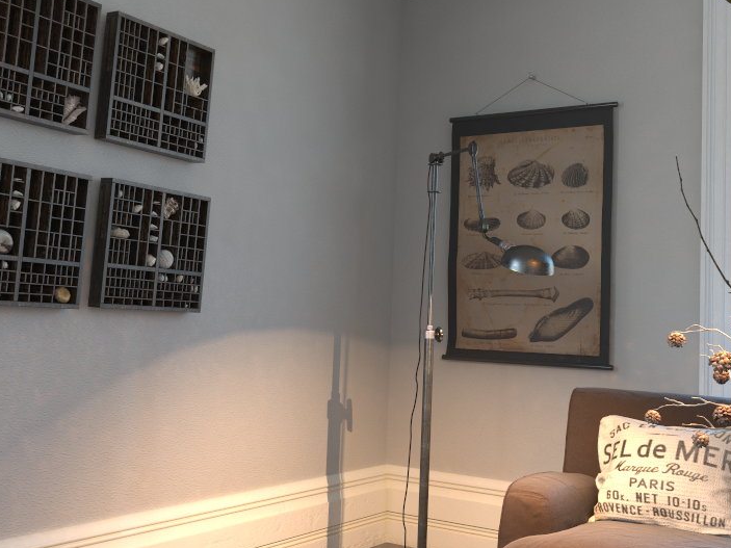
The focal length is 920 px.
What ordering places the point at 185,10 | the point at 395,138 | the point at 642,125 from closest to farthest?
the point at 185,10 → the point at 642,125 → the point at 395,138

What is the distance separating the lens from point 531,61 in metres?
4.21

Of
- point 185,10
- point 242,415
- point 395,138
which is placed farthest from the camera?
point 395,138

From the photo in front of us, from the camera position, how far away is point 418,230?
446 centimetres

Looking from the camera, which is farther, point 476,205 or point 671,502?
point 476,205

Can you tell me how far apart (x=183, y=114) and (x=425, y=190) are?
1583 millimetres

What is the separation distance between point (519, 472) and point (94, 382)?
2.01 m

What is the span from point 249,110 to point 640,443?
1870 millimetres

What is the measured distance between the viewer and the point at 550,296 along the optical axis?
4.05m

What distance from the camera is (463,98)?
4381 mm

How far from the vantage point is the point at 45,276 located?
8.87 feet

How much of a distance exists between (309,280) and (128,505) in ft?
4.16

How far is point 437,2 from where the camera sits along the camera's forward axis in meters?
4.49

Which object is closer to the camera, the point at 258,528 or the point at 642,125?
the point at 258,528

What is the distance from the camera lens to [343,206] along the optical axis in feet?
13.6

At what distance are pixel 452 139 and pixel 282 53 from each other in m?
0.99

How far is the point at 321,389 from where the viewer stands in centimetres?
401

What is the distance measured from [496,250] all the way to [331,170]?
32.8 inches

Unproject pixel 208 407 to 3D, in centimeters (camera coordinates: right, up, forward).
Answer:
(-58, -49, 339)

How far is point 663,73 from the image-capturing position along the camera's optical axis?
3.89 m

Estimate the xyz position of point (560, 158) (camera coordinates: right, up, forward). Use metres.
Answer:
(0.85, 0.51, 4.06)

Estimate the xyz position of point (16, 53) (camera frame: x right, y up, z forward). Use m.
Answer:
(-1.00, 0.63, 2.58)
